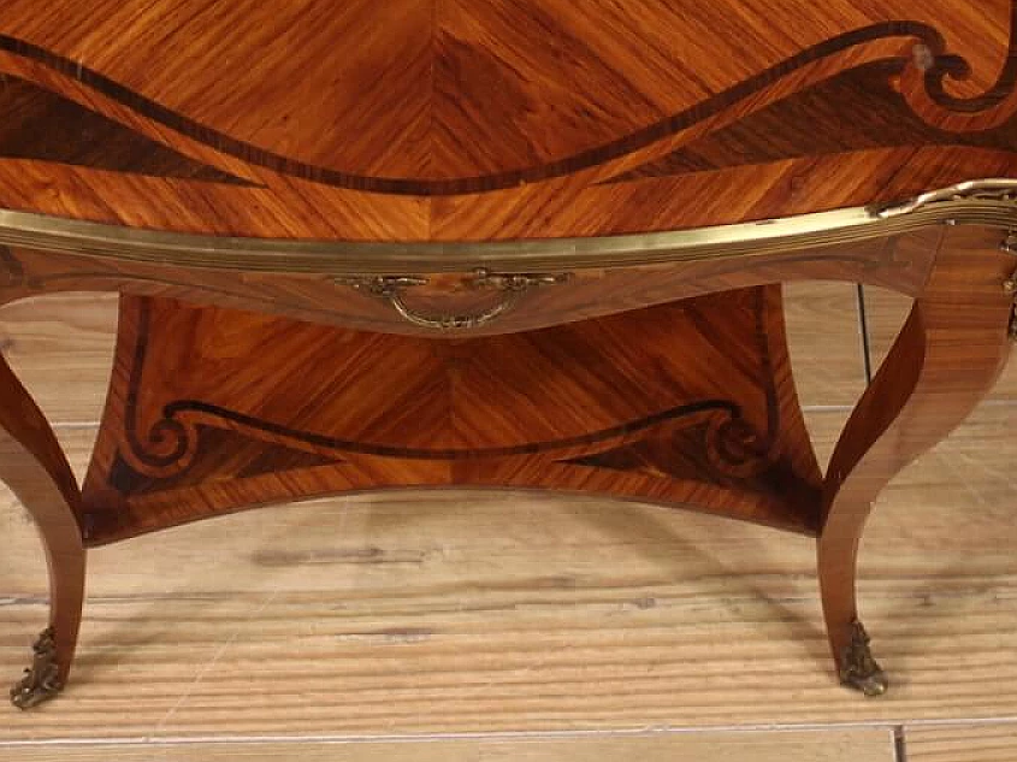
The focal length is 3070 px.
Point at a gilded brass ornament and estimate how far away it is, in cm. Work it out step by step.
Position in the image: (448, 320)
Edge pixels: (337, 284), (568, 277)
Span in pixels = sqrt((568 - 337)^2 + (284 - 277)^2) = 231 px
Physical span ≈ 9.6 cm
Depth = focal length * physical span / span in pixels = 3070 * 9.6 / 231 = 127.6 cm
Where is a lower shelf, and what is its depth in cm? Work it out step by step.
Position in the image: (453, 411)
Edge pixels: (101, 423), (798, 403)
Span in pixels = sqrt((798 - 101)^2 + (423 - 403)^2) = 697 px
Physical span ≈ 36.8 cm
Depth = focal length * physical span / span in pixels = 3070 * 36.8 / 697 = 162.1 cm
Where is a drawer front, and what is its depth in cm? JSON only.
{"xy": [441, 291], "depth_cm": 128.1}
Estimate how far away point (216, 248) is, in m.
1.254
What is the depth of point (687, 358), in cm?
165.0
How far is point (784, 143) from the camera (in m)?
1.278
